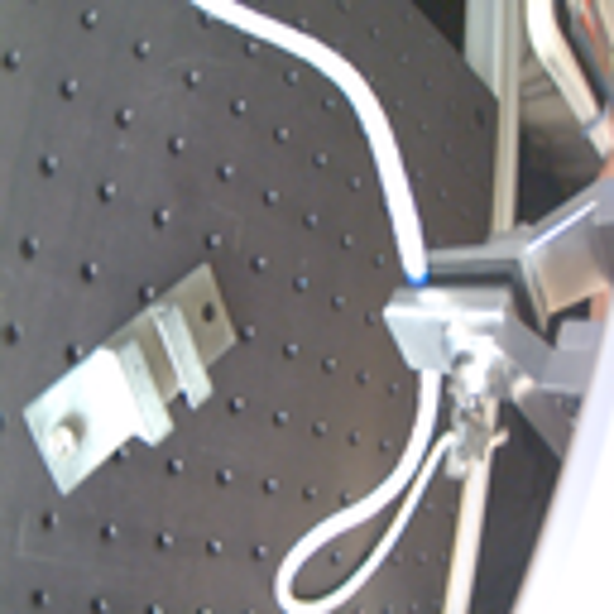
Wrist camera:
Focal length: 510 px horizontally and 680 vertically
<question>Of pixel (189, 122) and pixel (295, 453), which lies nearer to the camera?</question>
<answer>pixel (189, 122)</answer>
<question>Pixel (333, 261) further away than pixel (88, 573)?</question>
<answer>yes</answer>
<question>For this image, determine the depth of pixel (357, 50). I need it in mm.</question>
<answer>270</answer>
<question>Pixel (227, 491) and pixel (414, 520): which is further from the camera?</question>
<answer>pixel (414, 520)</answer>
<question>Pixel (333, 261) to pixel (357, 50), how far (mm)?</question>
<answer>92</answer>
